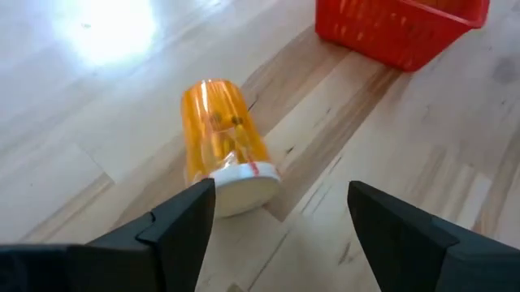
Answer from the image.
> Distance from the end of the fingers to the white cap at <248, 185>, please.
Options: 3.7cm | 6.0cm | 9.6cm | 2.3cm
2.3cm
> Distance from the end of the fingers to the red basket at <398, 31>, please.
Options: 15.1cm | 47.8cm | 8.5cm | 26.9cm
15.1cm
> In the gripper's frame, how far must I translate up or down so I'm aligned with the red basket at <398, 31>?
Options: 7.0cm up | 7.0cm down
7.0cm up
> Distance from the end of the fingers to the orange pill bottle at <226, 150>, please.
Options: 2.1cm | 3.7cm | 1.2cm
3.7cm
